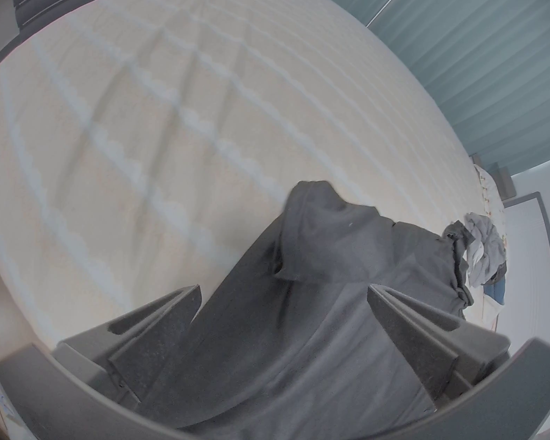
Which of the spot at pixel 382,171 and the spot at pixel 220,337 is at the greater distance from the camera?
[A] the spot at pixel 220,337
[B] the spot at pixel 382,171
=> [B] the spot at pixel 382,171
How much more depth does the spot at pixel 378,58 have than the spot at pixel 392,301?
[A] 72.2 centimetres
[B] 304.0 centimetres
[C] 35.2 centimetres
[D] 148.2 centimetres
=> [C] 35.2 centimetres
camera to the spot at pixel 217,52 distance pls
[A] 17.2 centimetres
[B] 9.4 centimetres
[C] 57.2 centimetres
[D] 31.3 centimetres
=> [A] 17.2 centimetres
